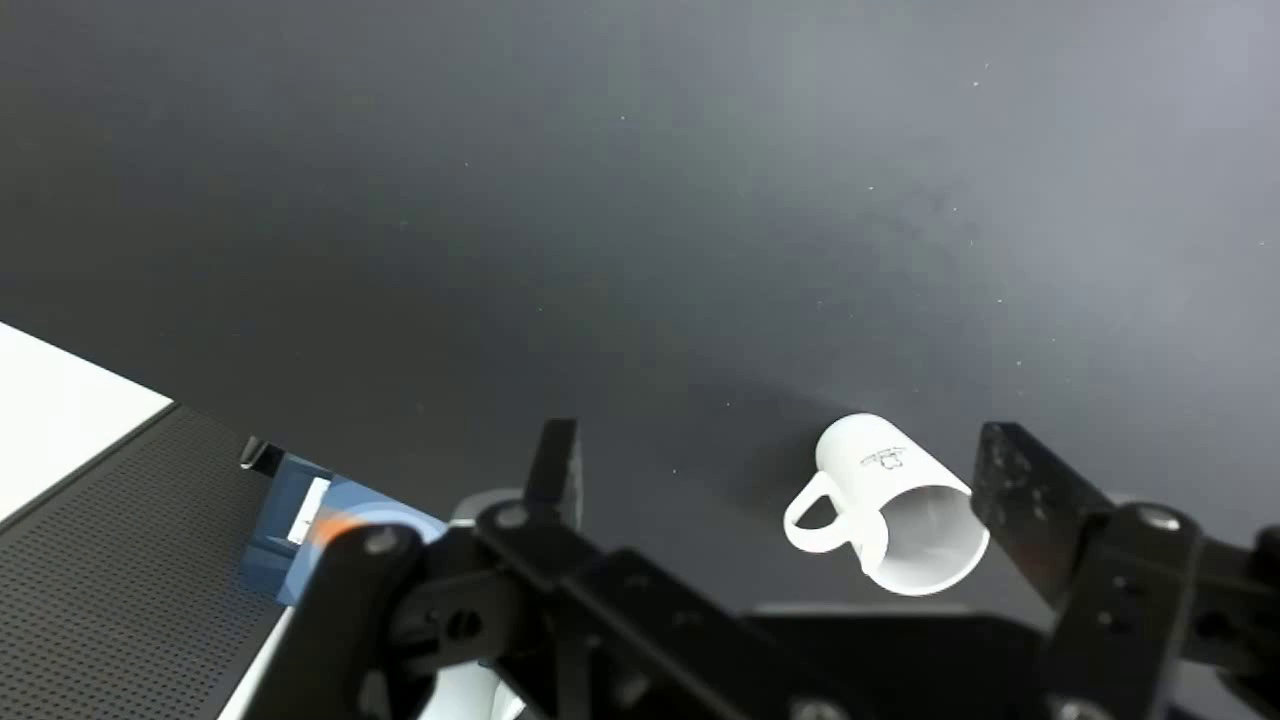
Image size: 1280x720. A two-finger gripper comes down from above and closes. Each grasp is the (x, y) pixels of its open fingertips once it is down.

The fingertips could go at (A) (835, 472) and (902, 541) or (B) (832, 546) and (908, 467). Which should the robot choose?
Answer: A

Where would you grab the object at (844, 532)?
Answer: [[816, 575], [907, 495]]

